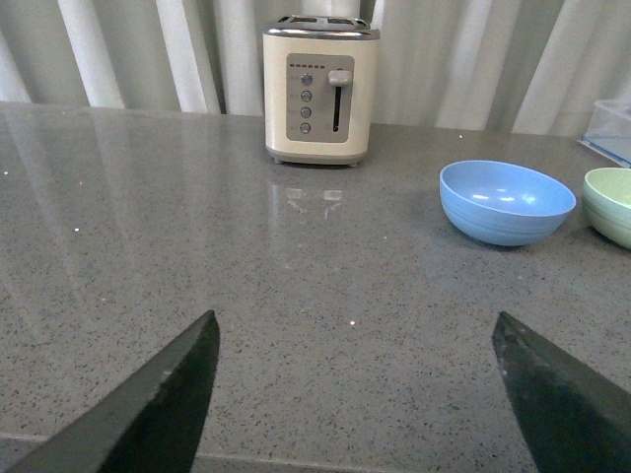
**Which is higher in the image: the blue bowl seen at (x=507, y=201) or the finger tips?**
The blue bowl seen at (x=507, y=201) is higher in the image.

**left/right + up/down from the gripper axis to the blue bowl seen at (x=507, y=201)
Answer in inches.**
It's 8.9 inches right and 4.9 inches down in the gripper's frame.

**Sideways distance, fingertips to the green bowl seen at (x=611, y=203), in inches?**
Maybe 11.6 inches right.

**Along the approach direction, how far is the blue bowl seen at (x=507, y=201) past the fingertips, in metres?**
0.359 metres or so.

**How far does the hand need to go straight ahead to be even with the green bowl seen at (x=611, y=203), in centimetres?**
The green bowl seen at (x=611, y=203): 28.7 centimetres.

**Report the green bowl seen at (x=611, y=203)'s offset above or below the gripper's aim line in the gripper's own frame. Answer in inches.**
It's 3.7 inches down.

